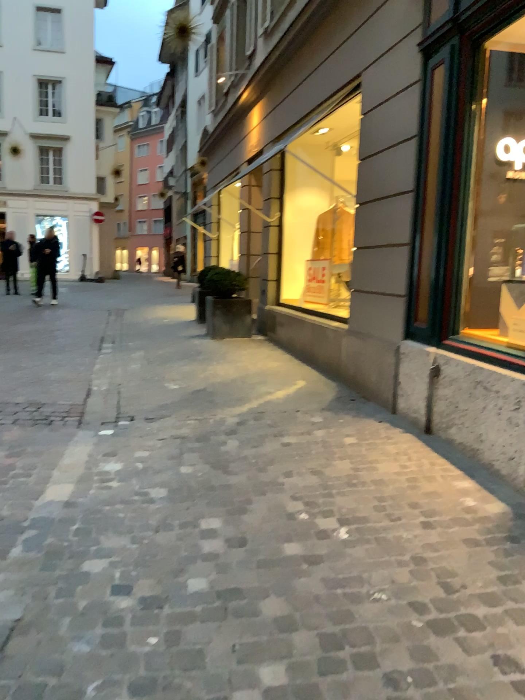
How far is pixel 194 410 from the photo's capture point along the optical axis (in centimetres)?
465

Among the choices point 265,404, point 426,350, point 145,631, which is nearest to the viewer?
point 145,631

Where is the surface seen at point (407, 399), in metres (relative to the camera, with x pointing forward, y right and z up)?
(4.48, 1.12, -0.44)

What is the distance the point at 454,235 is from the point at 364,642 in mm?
2996

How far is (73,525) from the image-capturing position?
2.69 meters

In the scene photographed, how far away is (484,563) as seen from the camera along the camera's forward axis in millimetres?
2414

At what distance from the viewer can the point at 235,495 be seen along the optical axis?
3.09m

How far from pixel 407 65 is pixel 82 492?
13.2ft

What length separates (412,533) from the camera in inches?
105

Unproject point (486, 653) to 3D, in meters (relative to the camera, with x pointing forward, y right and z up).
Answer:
(1.88, 0.73, -1.00)

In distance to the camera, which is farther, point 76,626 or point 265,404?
point 265,404

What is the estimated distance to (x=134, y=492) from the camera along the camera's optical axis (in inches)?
122

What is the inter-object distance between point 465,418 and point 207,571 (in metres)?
2.15

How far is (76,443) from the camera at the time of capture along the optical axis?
3.83m

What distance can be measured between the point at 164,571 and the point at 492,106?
3.54 meters

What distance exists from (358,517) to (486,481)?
0.90 m

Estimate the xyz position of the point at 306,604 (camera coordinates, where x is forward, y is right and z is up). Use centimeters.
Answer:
(212, 16, -96)

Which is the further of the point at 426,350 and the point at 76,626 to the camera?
the point at 426,350

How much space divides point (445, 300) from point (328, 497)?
1.86m

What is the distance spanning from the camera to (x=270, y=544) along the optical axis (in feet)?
8.44

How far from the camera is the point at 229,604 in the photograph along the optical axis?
2.12m

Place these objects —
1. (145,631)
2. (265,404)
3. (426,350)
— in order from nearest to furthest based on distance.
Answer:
(145,631), (426,350), (265,404)
